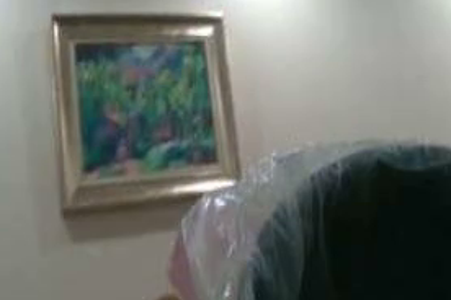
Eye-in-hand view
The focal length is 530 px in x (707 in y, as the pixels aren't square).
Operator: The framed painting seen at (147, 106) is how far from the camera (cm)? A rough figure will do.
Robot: The framed painting seen at (147, 106) sits about 234 cm away.
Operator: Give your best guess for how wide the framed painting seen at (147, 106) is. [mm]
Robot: 764 mm or so.
